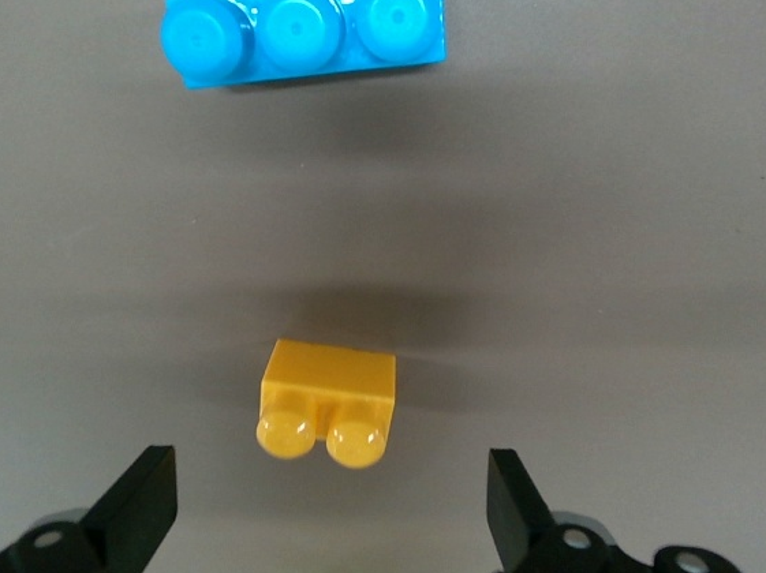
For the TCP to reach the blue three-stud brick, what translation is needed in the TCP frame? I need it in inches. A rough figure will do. About 0 inches left, 5 inches up and 1 inch forward.
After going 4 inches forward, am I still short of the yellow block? No.
